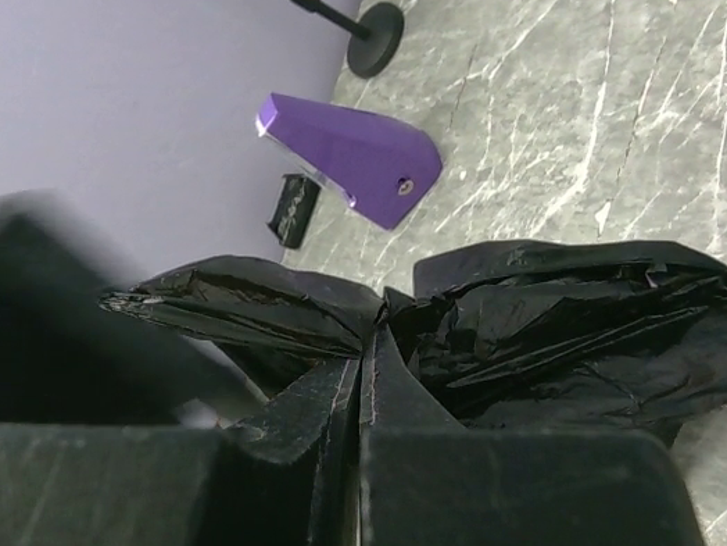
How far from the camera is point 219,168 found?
81.3cm

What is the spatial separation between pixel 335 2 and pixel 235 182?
0.332 metres

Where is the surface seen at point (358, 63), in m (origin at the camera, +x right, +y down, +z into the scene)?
(-0.007, -0.302, 0.777)

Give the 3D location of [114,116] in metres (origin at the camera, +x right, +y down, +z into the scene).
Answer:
(-0.326, -0.206, 0.721)

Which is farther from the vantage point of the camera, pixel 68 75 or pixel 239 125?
pixel 239 125

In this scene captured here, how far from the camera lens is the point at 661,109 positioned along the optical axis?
434mm

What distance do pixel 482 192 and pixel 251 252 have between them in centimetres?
43.0

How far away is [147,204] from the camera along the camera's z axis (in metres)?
0.770

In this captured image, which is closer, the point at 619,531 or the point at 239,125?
the point at 619,531

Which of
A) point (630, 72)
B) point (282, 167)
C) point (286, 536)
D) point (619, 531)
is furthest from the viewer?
point (282, 167)

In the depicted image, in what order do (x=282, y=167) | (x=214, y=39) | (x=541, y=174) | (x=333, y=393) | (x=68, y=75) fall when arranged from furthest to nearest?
(x=282, y=167) > (x=214, y=39) > (x=68, y=75) > (x=541, y=174) > (x=333, y=393)

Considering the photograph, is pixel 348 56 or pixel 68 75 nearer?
pixel 68 75

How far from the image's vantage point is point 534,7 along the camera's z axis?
558 millimetres

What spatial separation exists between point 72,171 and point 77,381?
0.624 meters

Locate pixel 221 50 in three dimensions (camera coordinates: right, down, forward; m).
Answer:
(-0.203, -0.317, 0.777)

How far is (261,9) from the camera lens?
794 mm

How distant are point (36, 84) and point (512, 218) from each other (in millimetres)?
585

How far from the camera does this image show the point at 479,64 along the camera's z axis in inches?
23.86

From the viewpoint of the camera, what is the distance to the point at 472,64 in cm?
61.6

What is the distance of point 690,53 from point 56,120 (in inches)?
27.52

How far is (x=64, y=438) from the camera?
0.035m

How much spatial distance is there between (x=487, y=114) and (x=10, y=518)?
1.980ft

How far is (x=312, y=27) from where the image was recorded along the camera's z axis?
845 millimetres
